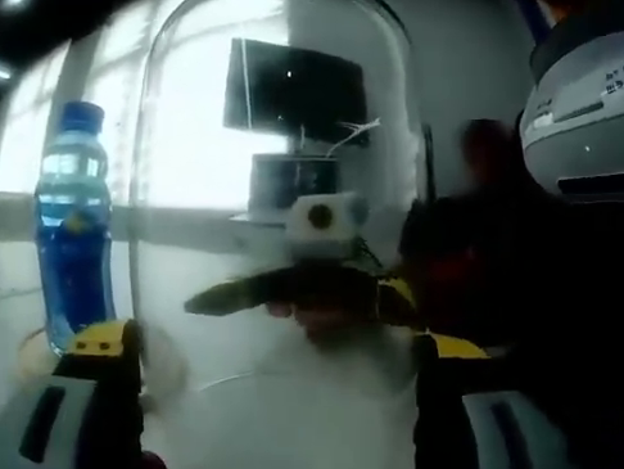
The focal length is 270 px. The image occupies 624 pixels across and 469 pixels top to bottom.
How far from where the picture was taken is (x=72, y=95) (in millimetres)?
1319

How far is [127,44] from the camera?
1269 mm

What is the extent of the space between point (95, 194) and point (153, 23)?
81.67 inches

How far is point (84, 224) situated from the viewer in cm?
13.8

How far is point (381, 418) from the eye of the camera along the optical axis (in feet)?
0.524

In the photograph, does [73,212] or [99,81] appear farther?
[99,81]

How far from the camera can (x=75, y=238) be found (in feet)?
0.435

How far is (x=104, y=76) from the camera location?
4.249ft

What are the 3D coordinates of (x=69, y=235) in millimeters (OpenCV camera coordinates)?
(-162, 5, 129)

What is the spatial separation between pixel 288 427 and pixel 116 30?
2.564 meters

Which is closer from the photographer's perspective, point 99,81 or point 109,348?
point 109,348

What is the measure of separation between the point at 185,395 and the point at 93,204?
15.9cm

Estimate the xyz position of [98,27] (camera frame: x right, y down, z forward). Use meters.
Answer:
(-1.823, -1.785, 1.261)

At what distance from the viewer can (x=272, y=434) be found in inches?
5.56

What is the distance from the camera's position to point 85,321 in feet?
0.457

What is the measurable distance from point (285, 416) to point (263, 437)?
27 mm
